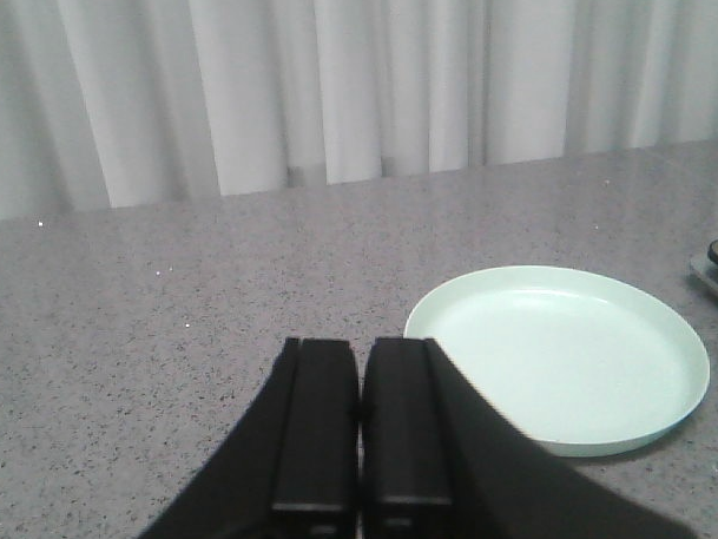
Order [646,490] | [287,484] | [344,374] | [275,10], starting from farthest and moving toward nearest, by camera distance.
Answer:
[275,10], [646,490], [344,374], [287,484]

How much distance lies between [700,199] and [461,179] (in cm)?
25.1

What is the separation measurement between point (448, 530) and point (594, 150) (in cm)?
76.7

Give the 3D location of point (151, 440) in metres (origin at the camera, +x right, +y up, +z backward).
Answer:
(-0.125, -0.103, -0.358)

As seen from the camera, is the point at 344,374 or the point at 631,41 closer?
the point at 344,374

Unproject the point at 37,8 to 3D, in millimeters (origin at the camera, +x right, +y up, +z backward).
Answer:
(-352, 285, -627)

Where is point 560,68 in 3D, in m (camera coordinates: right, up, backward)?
(0.239, 0.237, -0.677)

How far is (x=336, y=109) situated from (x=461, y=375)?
0.612 meters

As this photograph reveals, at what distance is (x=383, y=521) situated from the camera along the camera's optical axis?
0.252 ft

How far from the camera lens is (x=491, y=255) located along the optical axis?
52.6 centimetres

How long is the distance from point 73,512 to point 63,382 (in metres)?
0.125

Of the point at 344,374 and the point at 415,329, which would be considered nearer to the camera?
the point at 344,374

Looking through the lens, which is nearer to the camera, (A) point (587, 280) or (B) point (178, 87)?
(A) point (587, 280)

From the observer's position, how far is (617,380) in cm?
36.5

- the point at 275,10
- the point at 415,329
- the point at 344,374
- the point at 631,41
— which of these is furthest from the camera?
the point at 631,41

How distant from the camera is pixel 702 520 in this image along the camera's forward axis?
0.280 meters

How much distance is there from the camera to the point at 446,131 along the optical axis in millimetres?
698

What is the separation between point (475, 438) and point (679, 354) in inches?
13.76

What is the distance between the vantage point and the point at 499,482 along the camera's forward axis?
0.070 m

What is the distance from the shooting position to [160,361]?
1.399 ft

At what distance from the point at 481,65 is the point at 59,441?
0.589m

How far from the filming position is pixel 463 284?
17.74 inches

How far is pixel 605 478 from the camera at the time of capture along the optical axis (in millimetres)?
305
